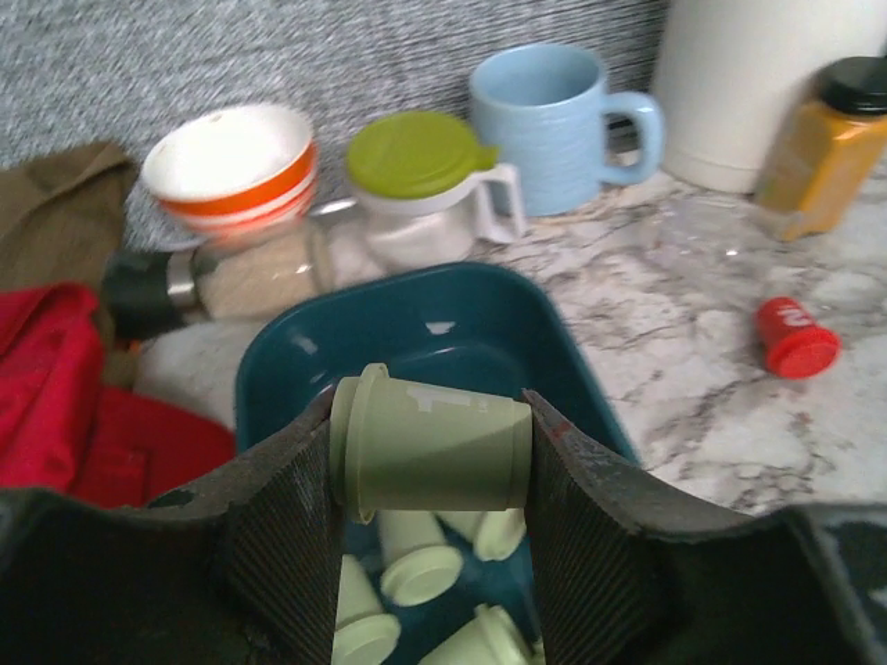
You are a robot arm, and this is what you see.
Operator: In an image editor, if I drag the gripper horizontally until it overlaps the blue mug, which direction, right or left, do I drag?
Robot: Right.
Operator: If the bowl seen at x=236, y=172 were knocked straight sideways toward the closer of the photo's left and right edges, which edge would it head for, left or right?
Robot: Left.
